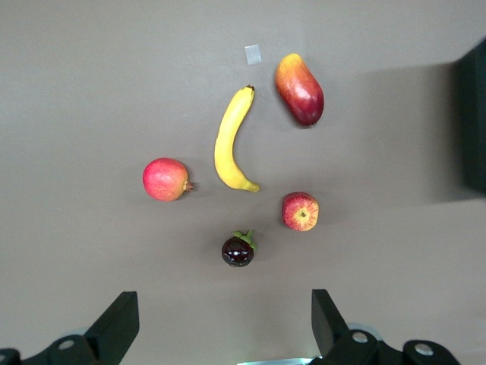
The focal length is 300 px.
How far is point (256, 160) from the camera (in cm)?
55.3
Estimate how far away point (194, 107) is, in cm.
53.0
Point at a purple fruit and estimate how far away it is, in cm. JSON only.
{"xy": [238, 250], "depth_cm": 54.0}
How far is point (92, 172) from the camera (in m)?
0.555
